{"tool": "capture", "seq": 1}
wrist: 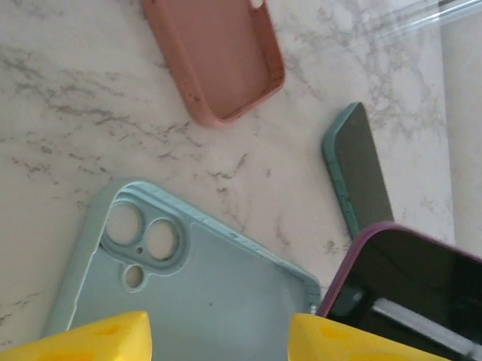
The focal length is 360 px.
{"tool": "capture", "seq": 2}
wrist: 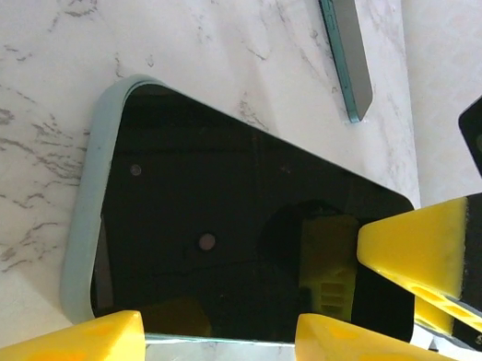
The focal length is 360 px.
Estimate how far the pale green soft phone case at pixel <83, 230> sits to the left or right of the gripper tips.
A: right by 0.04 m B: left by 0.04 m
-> B
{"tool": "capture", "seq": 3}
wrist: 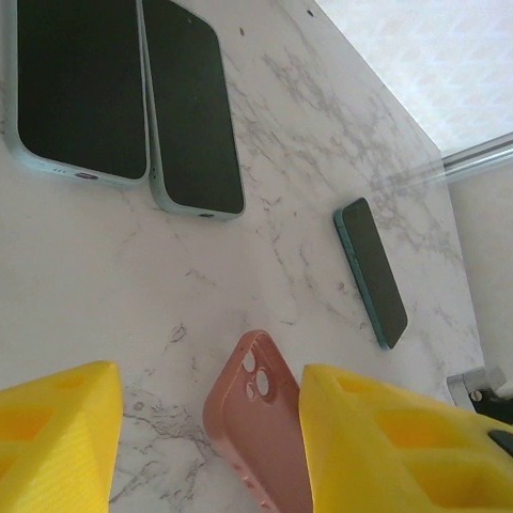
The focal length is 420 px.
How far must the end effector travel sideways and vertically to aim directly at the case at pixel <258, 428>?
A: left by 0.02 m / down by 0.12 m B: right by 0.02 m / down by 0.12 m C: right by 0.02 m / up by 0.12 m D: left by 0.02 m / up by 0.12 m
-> B
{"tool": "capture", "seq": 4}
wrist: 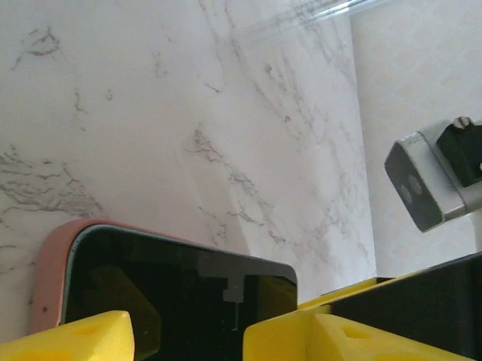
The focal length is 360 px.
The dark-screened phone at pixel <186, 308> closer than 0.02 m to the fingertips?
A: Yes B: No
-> B
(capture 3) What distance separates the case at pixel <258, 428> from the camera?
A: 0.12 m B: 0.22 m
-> B
